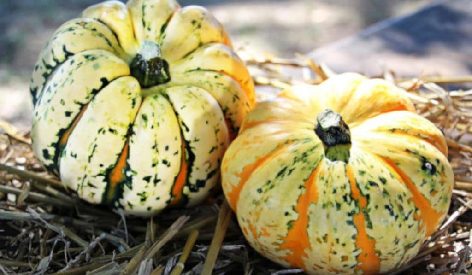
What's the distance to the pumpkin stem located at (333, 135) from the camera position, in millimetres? Roughly 375 millimetres.
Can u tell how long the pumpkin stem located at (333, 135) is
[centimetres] Roughly 2.5 centimetres.
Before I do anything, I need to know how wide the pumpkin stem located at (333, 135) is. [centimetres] Roughly 1.3 centimetres.
